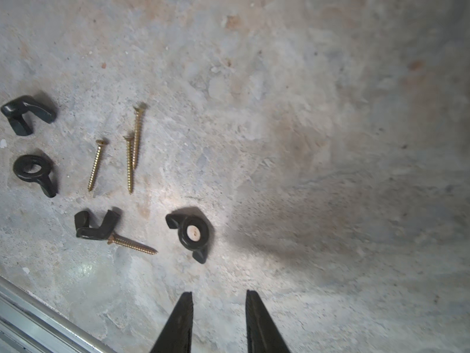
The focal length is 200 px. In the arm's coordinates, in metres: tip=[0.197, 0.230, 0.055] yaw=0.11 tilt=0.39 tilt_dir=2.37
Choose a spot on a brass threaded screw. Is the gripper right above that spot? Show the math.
Brass threaded screw: pixel (127, 137)
Spot straight below the gripper: (233, 257)
Gap right in the picture ≈ -0.072 m
Gap up in the picture ≈ 0.076 m
Picture right, in the arm's axes = (cos(yaw), sin(yaw)) = (cos(0.11), sin(0.11)) = (0.994, 0.110)
Picture up, in the arm's axes = (-sin(yaw), cos(yaw)) = (-0.110, 0.994)
Move = gap right · picture right + gap up · picture up = -0.072 · (0.994, 0.110) + 0.076 · (-0.110, 0.994) = (-0.080, 0.068) m
New position = tip + move = (0.197, 0.230) + (-0.080, 0.068) = (0.117, 0.298) m
Length of the move = √((-0.080)² + 0.068²) = 0.105 m
Lined up (within 0.02 m)? 0.105 ≥ 0.02, so no
